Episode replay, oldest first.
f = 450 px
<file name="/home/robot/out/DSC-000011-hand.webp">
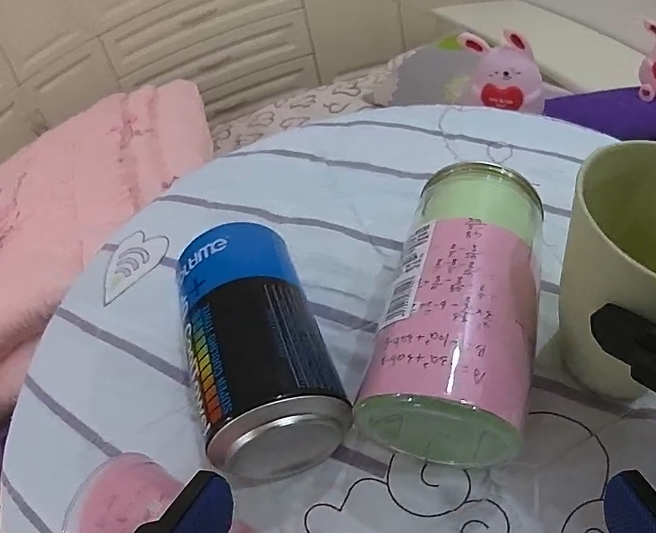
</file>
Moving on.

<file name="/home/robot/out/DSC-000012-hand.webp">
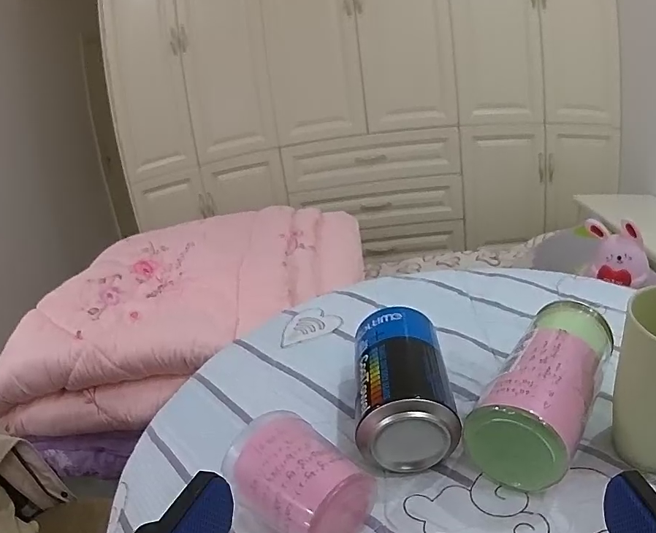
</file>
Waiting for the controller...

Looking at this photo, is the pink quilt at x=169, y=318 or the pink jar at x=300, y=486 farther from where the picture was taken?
the pink quilt
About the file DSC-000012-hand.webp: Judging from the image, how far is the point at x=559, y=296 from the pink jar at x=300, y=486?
33.9cm
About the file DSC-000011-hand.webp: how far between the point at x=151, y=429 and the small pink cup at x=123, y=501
8.1cm
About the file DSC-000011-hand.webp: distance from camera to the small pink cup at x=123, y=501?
14.1cm
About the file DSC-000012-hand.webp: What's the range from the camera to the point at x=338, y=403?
33.1cm
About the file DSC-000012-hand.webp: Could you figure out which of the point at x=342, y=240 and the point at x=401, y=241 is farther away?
the point at x=401, y=241
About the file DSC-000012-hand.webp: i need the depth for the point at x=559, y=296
41.6cm
